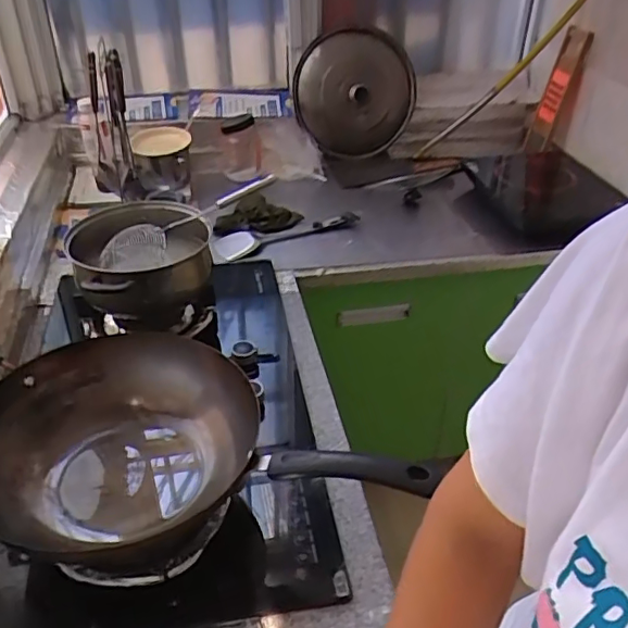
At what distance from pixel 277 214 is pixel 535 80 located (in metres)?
0.891

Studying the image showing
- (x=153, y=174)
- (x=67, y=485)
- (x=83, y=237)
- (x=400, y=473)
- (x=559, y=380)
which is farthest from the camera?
(x=153, y=174)

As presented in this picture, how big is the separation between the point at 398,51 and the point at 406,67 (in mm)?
46

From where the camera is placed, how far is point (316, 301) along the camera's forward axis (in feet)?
4.165

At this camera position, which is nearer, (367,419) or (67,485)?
(67,485)

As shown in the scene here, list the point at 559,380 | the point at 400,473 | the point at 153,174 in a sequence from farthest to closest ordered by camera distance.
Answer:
the point at 153,174 → the point at 400,473 → the point at 559,380

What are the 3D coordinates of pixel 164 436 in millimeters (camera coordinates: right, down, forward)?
(-178, 146, 723)

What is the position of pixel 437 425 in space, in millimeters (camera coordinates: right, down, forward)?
(311, 281, 1531)

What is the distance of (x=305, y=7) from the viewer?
136.8cm

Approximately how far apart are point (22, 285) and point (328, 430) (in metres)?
0.652

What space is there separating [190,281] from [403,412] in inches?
29.01

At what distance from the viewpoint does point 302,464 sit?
24.19 inches

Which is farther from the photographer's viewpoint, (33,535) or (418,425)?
(418,425)

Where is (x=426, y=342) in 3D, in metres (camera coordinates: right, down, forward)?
(0.260, 0.067, 1.405)

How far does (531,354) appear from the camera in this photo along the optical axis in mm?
359

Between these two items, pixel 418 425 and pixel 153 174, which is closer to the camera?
pixel 153 174

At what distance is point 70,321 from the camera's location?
52.57 inches

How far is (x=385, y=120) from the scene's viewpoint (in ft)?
5.240

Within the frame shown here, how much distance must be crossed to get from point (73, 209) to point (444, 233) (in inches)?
34.53

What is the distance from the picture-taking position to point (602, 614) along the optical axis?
0.942 ft

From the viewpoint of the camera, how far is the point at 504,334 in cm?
43.1

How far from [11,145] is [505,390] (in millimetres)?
1388

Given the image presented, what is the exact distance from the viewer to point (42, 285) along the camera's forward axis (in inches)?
45.81
